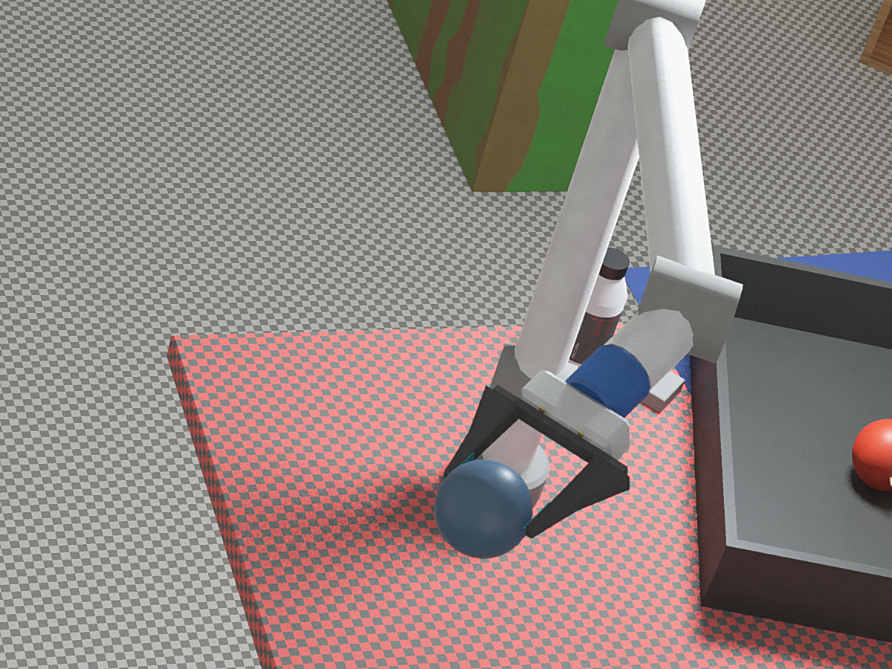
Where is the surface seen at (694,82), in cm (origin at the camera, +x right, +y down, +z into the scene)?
(39.3, -39.8, 424.6)

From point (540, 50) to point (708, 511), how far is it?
1533 millimetres

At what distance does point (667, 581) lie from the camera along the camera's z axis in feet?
7.508

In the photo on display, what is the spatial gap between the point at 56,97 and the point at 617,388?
7.025ft

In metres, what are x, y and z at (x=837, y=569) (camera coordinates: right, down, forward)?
(0.326, 0.196, 2.240)

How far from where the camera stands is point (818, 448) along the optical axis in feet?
8.064

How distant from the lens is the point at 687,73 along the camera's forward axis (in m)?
2.055

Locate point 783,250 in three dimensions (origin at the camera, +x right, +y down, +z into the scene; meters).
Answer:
(0.498, -0.125, 3.970)

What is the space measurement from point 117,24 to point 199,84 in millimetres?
172

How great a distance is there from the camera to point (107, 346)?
137.01 inches

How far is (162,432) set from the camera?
3384 millimetres

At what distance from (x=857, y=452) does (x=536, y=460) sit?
30.8 cm

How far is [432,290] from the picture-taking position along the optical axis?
3.715 metres

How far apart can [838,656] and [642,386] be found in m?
0.509

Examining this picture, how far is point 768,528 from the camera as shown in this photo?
2362 mm

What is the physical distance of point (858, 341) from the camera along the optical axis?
2588mm

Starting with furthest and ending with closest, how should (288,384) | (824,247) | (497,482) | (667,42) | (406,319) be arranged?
1. (824,247)
2. (406,319)
3. (288,384)
4. (667,42)
5. (497,482)

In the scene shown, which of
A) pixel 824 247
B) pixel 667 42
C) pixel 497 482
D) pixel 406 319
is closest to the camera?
pixel 497 482

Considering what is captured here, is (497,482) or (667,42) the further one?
(667,42)

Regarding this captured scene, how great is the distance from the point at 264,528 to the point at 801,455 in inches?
20.66

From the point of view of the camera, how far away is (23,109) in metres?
3.807

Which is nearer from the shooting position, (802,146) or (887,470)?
(887,470)

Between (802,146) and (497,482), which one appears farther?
(802,146)
